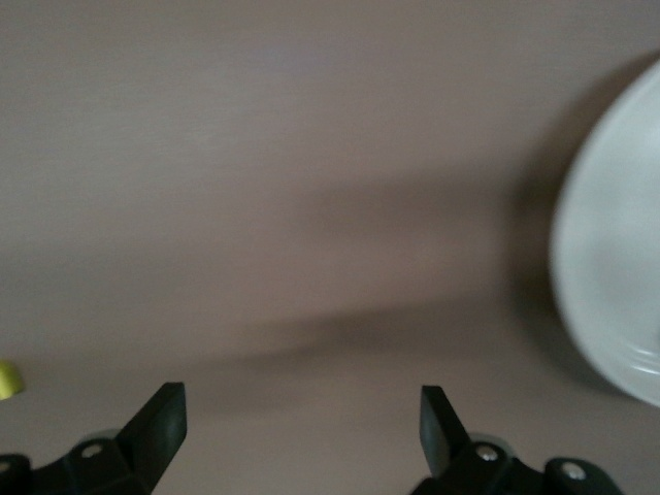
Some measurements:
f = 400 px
Need to know the nearer one: pixel column 431, row 130 or pixel column 575, row 418. Answer: Pixel column 431, row 130.
Tell me the distance from the viewpoint to pixel column 73, row 253. Answer: 0.225m.
Work out how far pixel column 395, row 446 is from the camera's viewpoint. Answer: 0.246m.
Of pixel column 531, row 342 and pixel column 472, row 461, which is a longer way from the camera? Answer: Pixel column 531, row 342.
